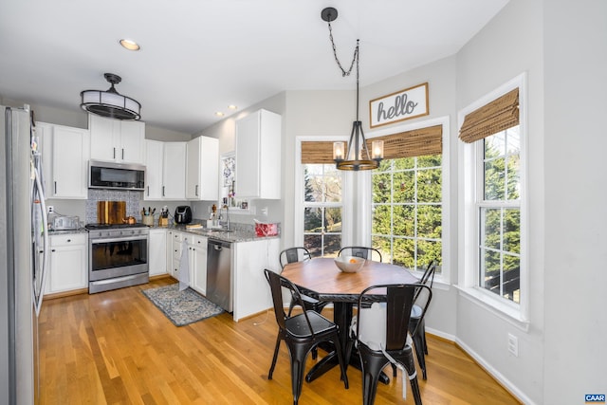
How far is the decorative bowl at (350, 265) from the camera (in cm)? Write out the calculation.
Endpoints: (334, 261), (365, 261)
Physical span ≈ 26.8 cm
Apparent span = 365 − 334 = 31 px
Focal length ≈ 260 px
Distance from the camera = focal length × physical span / apparent span = 260 × 26.8 / 31 = 224.8 cm
